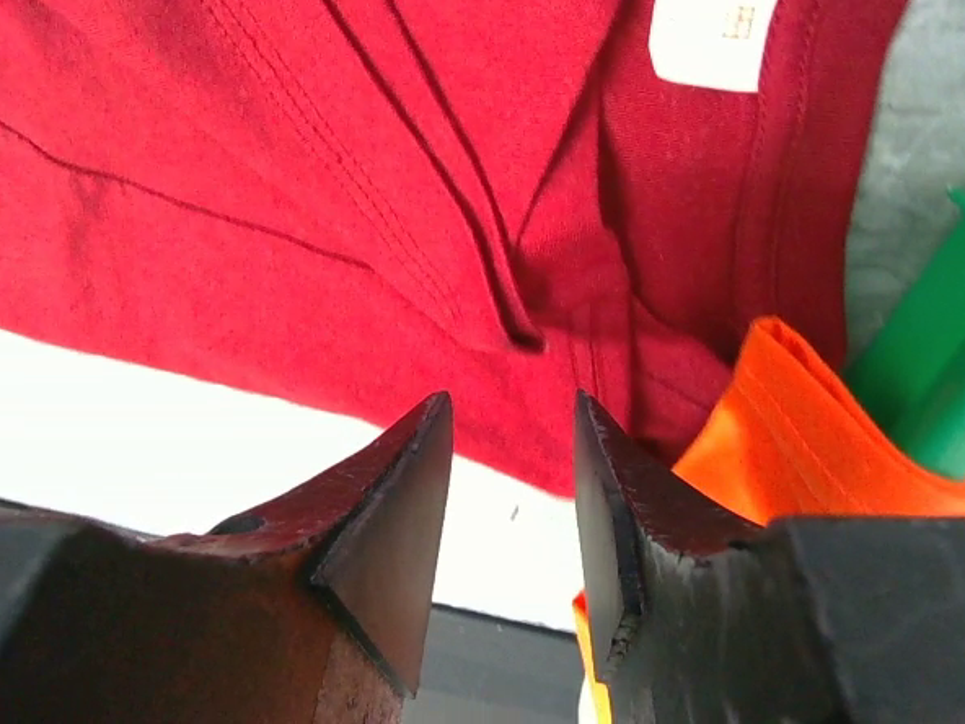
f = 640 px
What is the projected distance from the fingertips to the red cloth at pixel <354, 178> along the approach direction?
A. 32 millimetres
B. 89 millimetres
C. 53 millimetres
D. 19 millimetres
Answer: C.
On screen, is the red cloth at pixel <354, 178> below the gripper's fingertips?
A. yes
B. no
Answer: B.
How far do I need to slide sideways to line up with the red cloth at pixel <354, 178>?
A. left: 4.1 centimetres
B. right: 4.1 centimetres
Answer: A.
